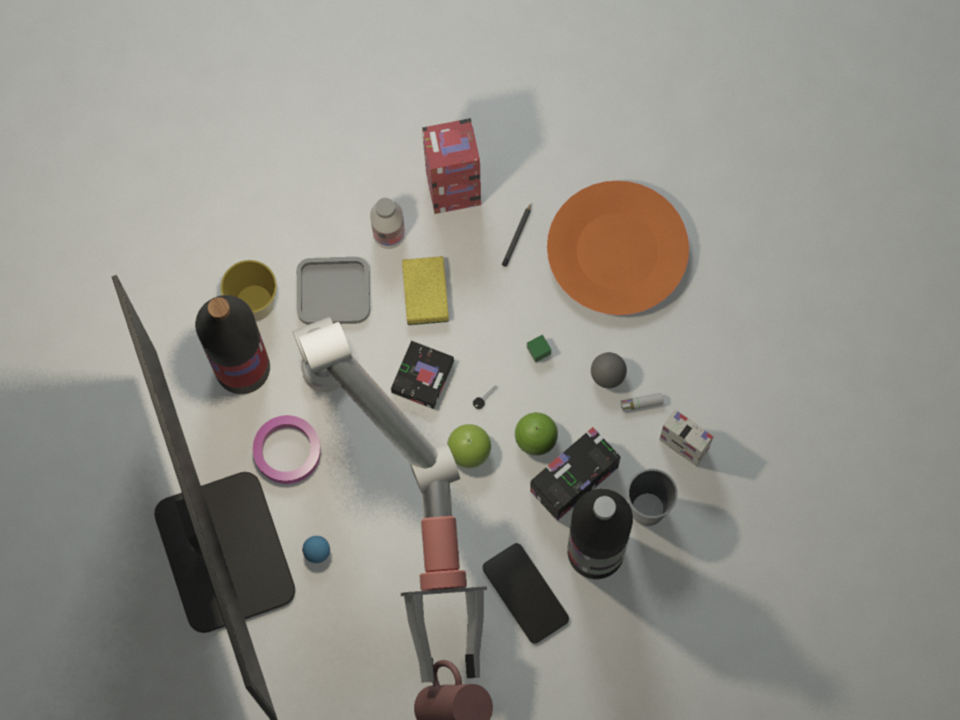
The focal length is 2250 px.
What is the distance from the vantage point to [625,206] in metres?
3.583

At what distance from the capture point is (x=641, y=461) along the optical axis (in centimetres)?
347.3

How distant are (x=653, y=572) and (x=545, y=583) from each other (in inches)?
6.54

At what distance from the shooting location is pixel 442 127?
3419 millimetres

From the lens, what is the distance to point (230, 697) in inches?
132.95

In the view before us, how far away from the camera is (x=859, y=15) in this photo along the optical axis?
368.1 centimetres

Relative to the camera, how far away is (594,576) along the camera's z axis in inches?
133.87

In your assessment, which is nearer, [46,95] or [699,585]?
[699,585]

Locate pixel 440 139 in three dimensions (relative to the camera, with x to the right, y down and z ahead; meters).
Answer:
(-0.060, -0.335, 3.413)

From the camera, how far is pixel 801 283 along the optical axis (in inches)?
139.84

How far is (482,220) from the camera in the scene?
141.22 inches

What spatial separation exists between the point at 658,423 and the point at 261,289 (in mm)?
661

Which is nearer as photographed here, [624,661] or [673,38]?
[624,661]

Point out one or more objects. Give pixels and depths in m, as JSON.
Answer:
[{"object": "phone", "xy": [525, 593], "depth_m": 3.409}]

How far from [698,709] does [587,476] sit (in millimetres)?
386

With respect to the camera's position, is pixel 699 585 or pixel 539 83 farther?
pixel 539 83

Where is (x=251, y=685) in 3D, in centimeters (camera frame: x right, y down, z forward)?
(-29.3, 41.8, 288.2)

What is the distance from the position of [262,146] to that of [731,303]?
2.607 ft
